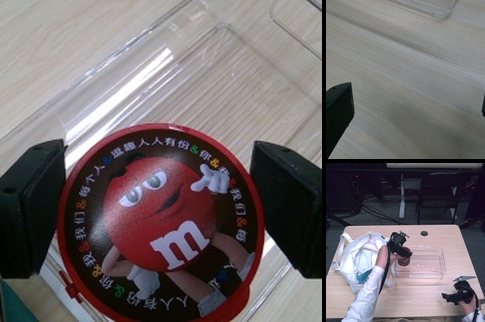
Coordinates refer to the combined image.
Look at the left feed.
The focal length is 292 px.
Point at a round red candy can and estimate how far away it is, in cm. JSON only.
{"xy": [157, 227], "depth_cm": 7.5}
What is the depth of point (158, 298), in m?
0.071
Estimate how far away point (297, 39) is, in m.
0.289
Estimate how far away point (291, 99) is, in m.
0.270
